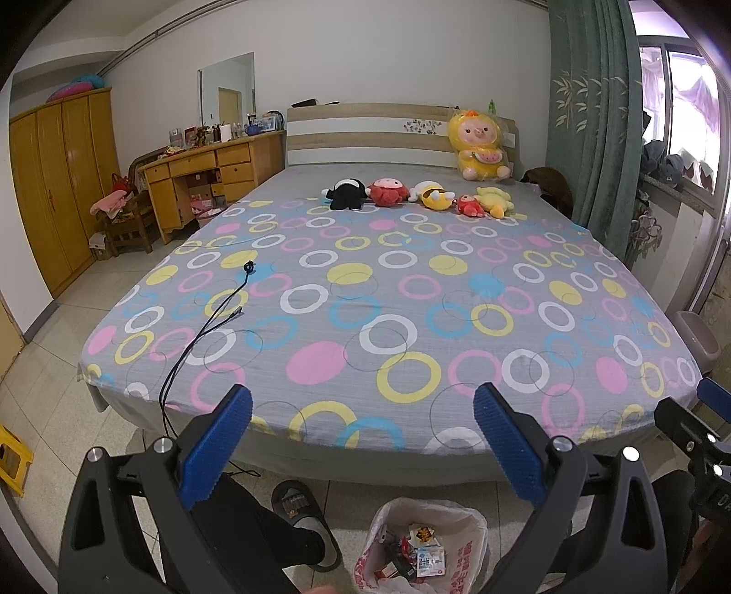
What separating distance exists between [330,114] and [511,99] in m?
1.410

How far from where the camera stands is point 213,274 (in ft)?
2.333

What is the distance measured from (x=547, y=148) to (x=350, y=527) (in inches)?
101.76

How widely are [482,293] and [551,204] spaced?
146.8 cm

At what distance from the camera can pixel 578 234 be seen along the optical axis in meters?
0.970

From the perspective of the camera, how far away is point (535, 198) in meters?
1.391

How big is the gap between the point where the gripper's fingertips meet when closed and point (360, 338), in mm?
384

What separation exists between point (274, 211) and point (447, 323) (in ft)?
2.980

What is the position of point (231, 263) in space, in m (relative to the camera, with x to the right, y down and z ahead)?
(-0.384, -0.128, 0.756)

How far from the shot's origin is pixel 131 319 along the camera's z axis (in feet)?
1.811

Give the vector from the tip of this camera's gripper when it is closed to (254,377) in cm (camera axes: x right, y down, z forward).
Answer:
(-18.2, 8.3, 30.7)

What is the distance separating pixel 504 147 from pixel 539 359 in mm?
1941

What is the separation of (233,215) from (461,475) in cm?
124.4

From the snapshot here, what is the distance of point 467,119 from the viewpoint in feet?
4.785

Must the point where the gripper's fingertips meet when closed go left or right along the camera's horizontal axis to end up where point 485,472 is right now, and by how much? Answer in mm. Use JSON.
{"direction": "right", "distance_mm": 225}

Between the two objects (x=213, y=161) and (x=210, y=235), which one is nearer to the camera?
(x=210, y=235)

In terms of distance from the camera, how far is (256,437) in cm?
38.7

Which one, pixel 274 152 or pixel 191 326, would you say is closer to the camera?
pixel 191 326

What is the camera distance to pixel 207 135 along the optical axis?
1.794 m

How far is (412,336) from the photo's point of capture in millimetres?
518

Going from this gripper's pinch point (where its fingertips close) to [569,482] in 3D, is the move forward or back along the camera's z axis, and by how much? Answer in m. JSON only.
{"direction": "back", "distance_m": 0.081}

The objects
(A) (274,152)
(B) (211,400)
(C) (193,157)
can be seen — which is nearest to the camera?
(B) (211,400)

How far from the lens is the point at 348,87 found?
165.9 cm

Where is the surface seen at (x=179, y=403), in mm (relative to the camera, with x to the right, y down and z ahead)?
(-315, 165, 389)

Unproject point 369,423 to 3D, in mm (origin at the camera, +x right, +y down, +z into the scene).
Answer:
(10, 166, 379)

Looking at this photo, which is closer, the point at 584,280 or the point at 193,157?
the point at 584,280

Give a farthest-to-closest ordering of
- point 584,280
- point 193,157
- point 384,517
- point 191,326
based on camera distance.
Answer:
point 193,157 > point 584,280 > point 191,326 > point 384,517
